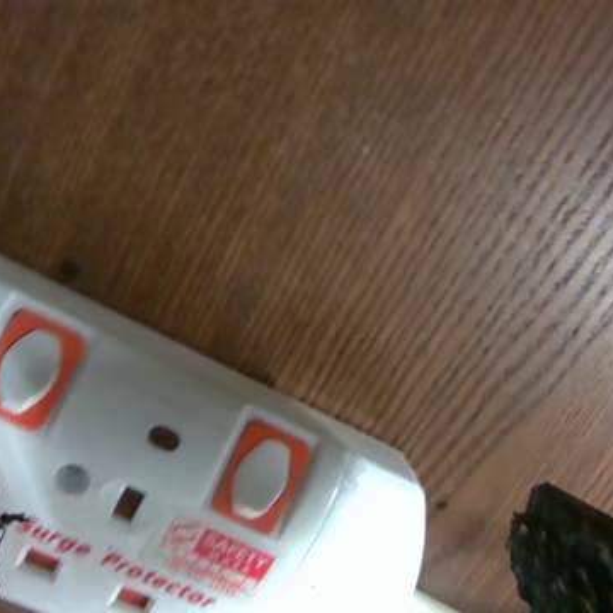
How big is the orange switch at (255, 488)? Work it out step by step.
Actual span ≈ 2.2 cm
Edges: (240, 522), (283, 431)
Span in the image = √((283 − 240)² + (522 − 431)²) = 101 px
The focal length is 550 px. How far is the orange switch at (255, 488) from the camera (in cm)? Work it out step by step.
Distance from the camera = focal length × actual span ÷ span in the image = 550 × 2.2 ÷ 101 = 12.0 cm
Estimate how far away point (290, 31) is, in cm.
12.4
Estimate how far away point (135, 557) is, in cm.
12.1
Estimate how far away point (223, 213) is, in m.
0.13
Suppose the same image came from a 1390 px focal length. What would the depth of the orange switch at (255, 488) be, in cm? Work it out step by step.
Distance from the camera = focal length × actual span ÷ span in the image = 1390 × 2.2 ÷ 101 = 30.3 cm
